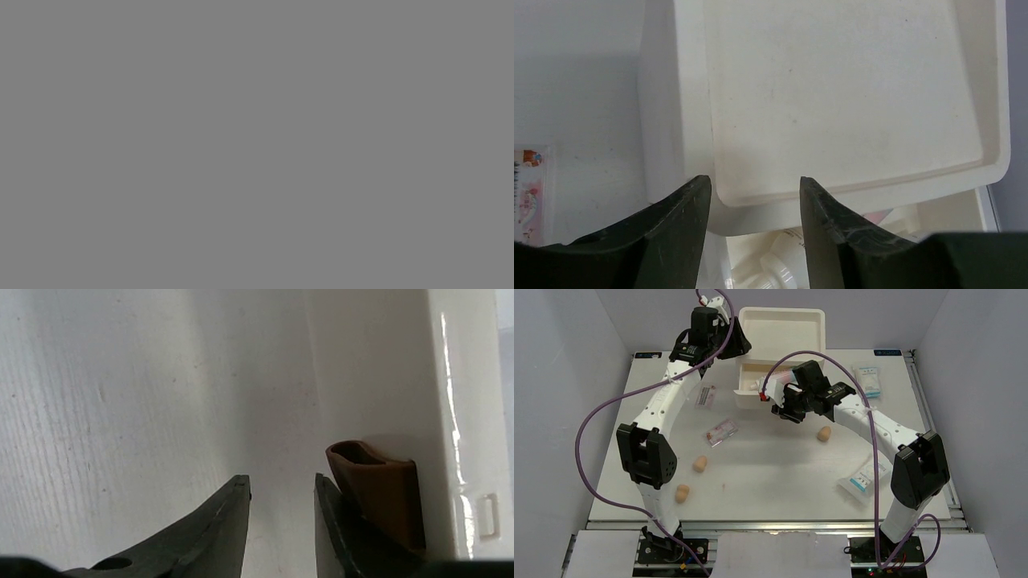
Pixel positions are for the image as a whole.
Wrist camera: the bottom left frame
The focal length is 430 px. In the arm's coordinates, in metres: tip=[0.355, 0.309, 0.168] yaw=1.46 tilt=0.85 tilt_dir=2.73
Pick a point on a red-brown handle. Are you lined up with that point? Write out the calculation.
Red-brown handle: pixel (381, 486)
Where the gripper would land if lowered straight down: (221, 443)
Gap right in the picture ≈ 0.008 m
Gap up in the picture ≈ 0.010 m (measured in the arm's xy plane; from this camera angle, the point appears below the landing spot)
Picture right, in the arm's axes = (cos(yaw), sin(yaw)) = (cos(1.46), sin(1.46)) = (0.111, 0.994)
Picture up, in the arm's axes = (-sin(yaw), cos(yaw)) = (-0.994, 0.111)
Move = gap right × picture right + gap up × picture up = 0.008 × (0.111, 0.994) + 0.010 × (-0.994, 0.111) = (-0.009, 0.009) m
Goal = tip + move = (0.355, 0.309) + (-0.009, 0.009) = (0.346, 0.318) m
Length of the move = √((-0.009)² + 0.009²) = 0.013 m
Lined up (within 0.02 m)? 0.013 < 0.02, so yes
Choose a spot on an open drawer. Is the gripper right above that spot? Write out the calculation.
Open drawer: pixel (431, 299)
Where the gripper would land if lowered straight down: (221, 443)
Gap right in the picture ≈ 0.009 m
Gap up in the picture ≈ 0.047 m
Picture right, in the arm's axes = (cos(yaw), sin(yaw)) = (cos(1.46), sin(1.46)) = (0.111, 0.994)
Picture up, in the arm's axes = (-sin(yaw), cos(yaw)) = (-0.994, 0.111)
Move = gap right × picture right + gap up × picture up = 0.009 × (0.111, 0.994) + 0.047 × (-0.994, 0.111) = (-0.046, 0.014) m
Goal = tip + move = (0.355, 0.309) + (-0.046, 0.014) = (0.309, 0.323) m
Length of the move = √((-0.046)² + 0.014²) = 0.048 m
Lined up (within 0.02 m)? 0.048 ≥ 0.02, so no
